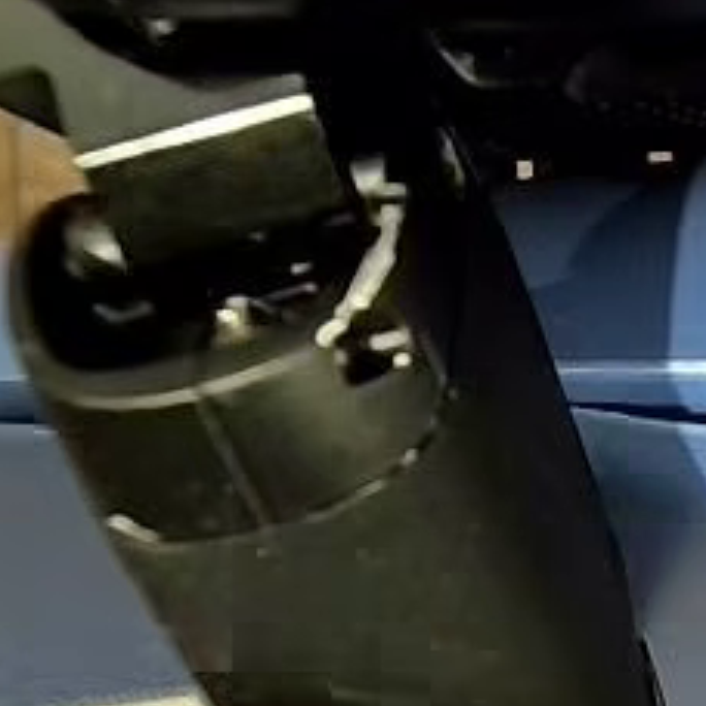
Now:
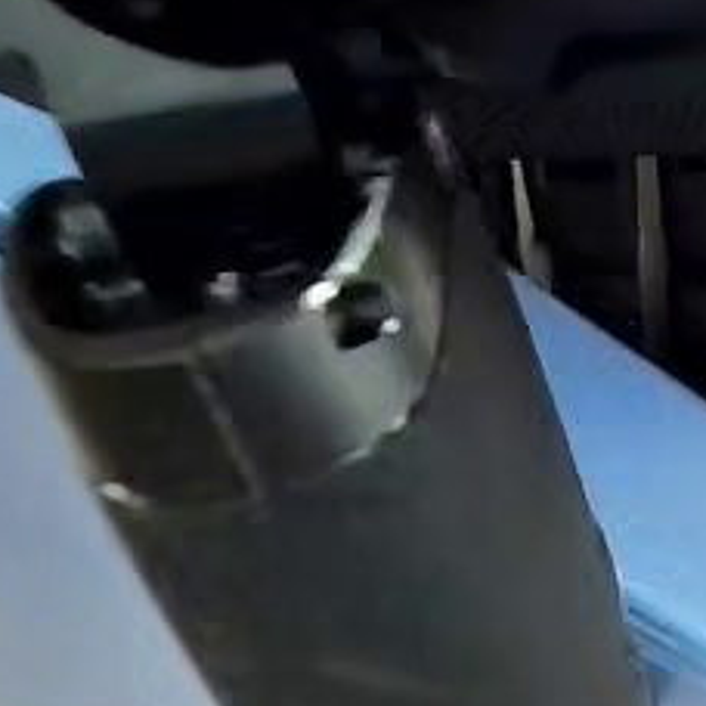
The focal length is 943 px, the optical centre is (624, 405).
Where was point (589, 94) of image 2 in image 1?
on the gripper
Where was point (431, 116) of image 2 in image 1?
on the gripper
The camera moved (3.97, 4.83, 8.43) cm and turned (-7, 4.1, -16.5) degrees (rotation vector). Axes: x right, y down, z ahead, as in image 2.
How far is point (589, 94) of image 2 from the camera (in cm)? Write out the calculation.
Match in image 1: it moves with the camera, so can't triangulate
Depth by eye ≈ 6.7 cm
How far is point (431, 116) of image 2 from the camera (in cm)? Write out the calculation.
Match in image 1: it moves with the camera, so can't triangulate
Depth by eye ≈ 6.3 cm
